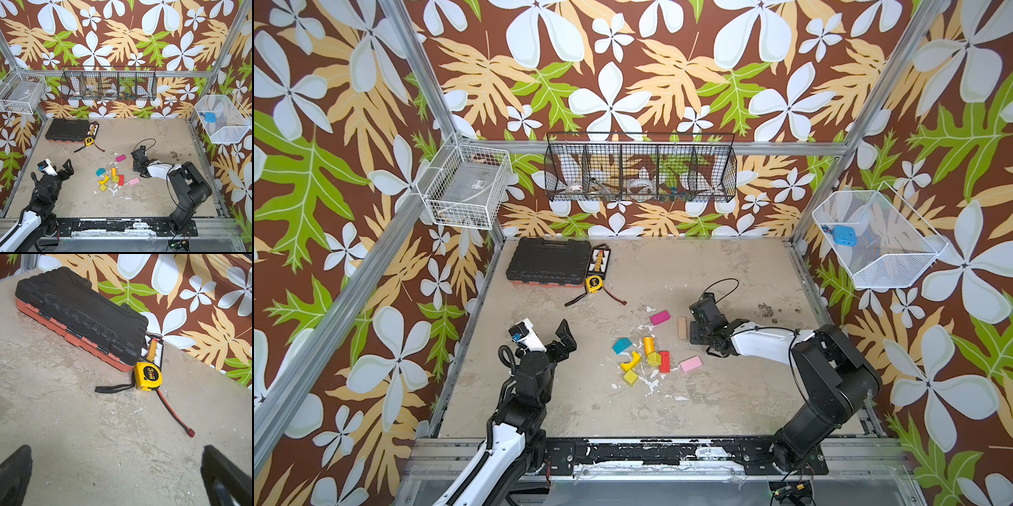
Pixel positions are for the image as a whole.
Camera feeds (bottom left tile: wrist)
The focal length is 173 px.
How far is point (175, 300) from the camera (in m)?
0.537
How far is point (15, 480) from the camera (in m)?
0.080
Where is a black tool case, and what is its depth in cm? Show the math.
Pixel: (82, 318)
Edge pixels: (26, 278), (140, 350)
Apparent size = sqrt((140 - 26)^2 + (350 - 278)^2) = 135 px
Physical size ≈ 25.3 cm
Depth = focal length * physical size / apparent size = 173 * 25.3 / 135 = 32.4 cm
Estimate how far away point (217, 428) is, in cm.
38.5
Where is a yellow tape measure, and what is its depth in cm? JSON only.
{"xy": [147, 376], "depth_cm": 35.2}
